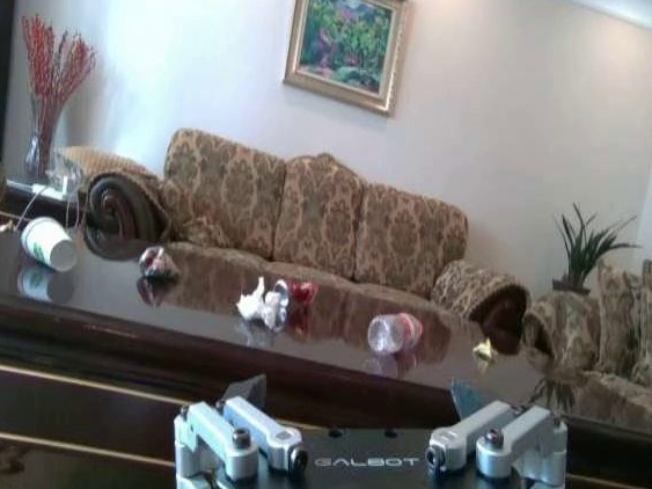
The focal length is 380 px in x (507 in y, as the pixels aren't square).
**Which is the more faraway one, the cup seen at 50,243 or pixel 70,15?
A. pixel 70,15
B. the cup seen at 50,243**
A. pixel 70,15

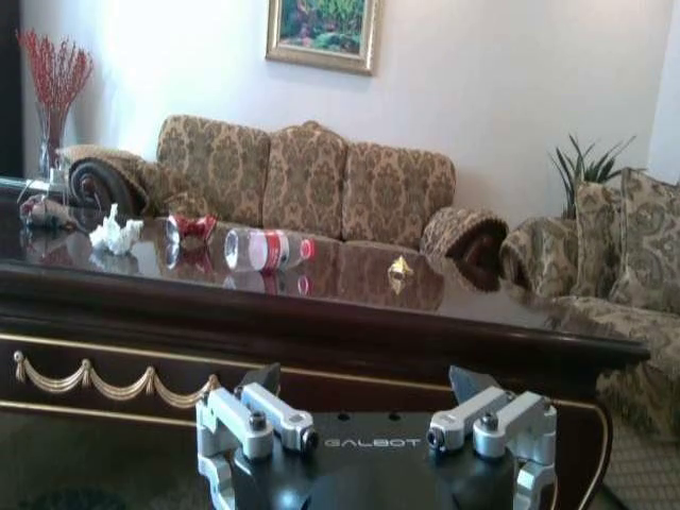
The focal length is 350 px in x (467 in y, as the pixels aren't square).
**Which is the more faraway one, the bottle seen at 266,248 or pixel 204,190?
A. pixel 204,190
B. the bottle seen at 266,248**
A. pixel 204,190

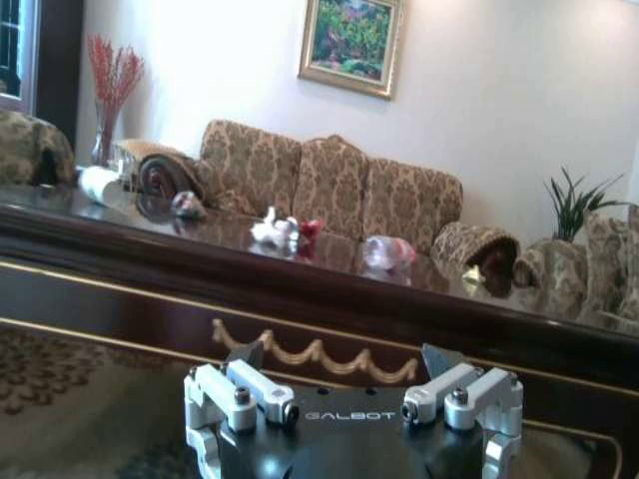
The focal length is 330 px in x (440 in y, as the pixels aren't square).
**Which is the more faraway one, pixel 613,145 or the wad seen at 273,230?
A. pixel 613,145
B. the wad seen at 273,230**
A. pixel 613,145

